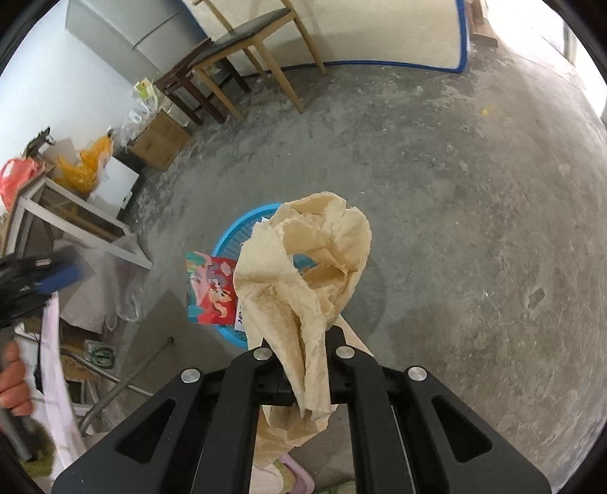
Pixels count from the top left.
The real-world distance between the spot at x=391, y=141 and the spot at x=297, y=385 is approximately 72 cm.
Of the spot at x=297, y=385 and the spot at x=448, y=149, the more distant from the viewpoint is the spot at x=448, y=149.
Measured from the camera, the spot at x=391, y=141 is 62 cm away.
The depth gap between the spot at x=479, y=292 and the farther spot at x=417, y=185 is 14 cm.
Measured in 3D, the distance from the spot at x=167, y=209 to the spot at x=417, y=185 is 108 cm.
The Euclidean distance from the spot at x=448, y=149 to the spot at x=479, y=292 measures 40 cm.
Of the spot at x=413, y=235 and the spot at x=167, y=209, the camera is farther from the spot at x=167, y=209.
